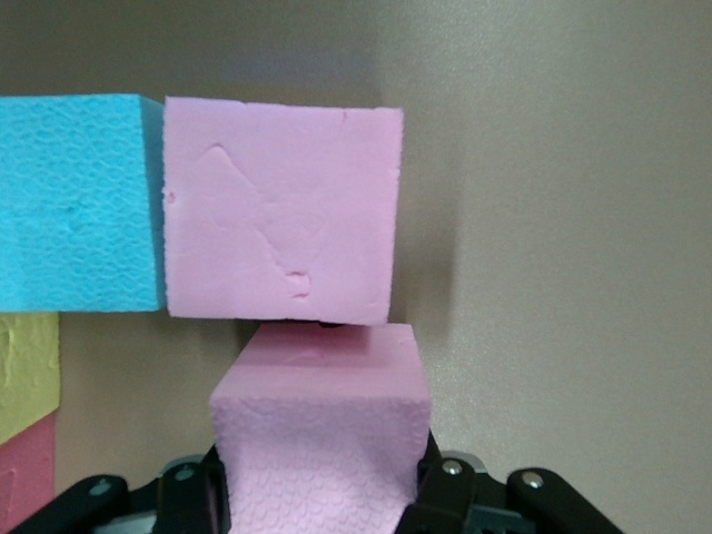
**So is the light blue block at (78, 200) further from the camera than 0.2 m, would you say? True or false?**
false

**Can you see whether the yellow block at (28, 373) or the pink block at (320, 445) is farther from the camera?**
The yellow block.

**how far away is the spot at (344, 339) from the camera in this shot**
Estimated at 15 cm.

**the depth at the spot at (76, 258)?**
Somewhere near 12 cm.

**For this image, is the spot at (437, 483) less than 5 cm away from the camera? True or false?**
false

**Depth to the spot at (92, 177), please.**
That's 12 cm.

